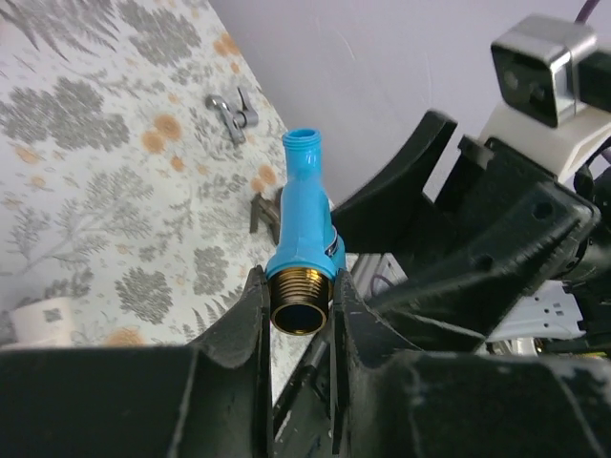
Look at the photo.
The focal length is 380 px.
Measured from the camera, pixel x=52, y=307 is 11.3 in away.
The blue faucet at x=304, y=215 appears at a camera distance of 6.3 in.
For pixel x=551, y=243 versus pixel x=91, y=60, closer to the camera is pixel x=551, y=243.
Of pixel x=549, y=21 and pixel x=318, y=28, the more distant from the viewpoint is pixel x=318, y=28.
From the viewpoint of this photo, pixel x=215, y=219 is 19.7 in away.
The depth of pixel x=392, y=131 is 28.5 in.
